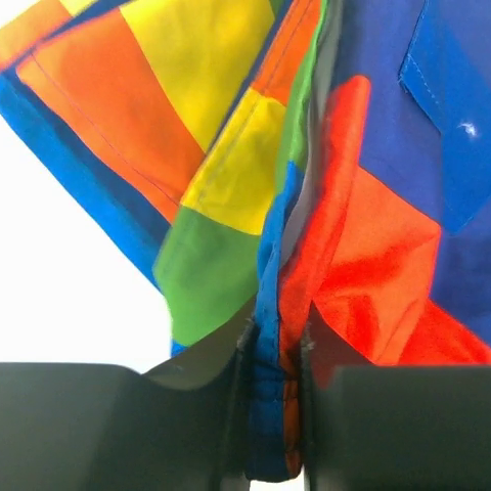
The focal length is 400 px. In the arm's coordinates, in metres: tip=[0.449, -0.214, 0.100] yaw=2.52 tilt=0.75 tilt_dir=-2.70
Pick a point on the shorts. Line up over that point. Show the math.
Shorts: pixel (273, 399)
Where the gripper would land: (249, 265)
Error right in the image ≈ -0.023 m, ignoring height (the point only appears right of the landing spot because of the viewpoint)
Error up in the image ≈ -0.006 m
Image right, in the arm's axes = (cos(yaw), sin(yaw)) = (cos(2.52), sin(2.52)) = (-0.813, 0.582)
Image up, in the arm's axes = (-sin(yaw), cos(yaw)) = (-0.582, -0.813)
Move = error right × image right + error up × image up = -0.023 × (-0.813, 0.582) + (-0.006) × (-0.582, -0.813) = (0.022, -0.009) m
New position = tip + move = (0.449, -0.214) + (0.022, -0.009) = (0.471, -0.223) m
Length of the move = √(0.022² + (-0.009)²) = 0.024 m
Lined up before the move (within 0.02 m)? 0.024 ≥ 0.02, so no
